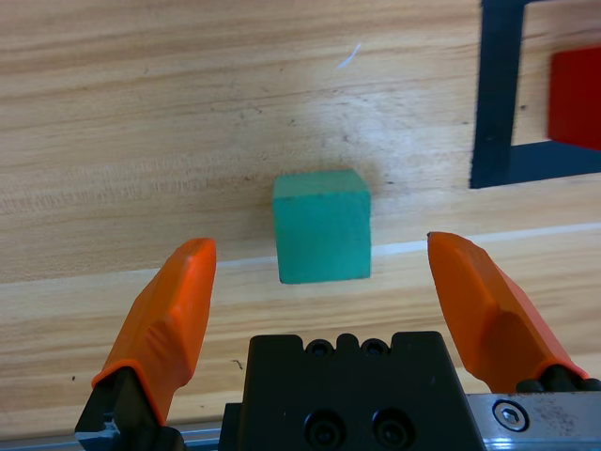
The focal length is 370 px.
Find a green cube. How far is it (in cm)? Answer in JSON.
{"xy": [320, 207], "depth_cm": 15.0}
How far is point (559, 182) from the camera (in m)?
0.191
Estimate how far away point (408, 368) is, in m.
0.072
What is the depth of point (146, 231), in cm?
19.5
